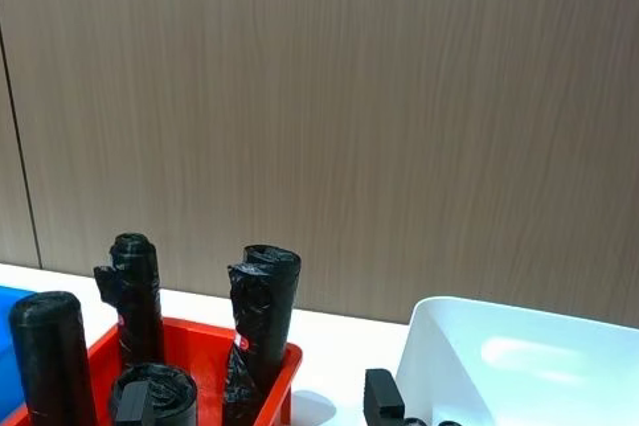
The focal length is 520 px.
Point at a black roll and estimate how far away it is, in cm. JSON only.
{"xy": [46, 330], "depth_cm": 32.8}
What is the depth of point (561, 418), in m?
0.42
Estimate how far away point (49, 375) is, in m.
0.34
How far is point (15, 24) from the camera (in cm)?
63.0
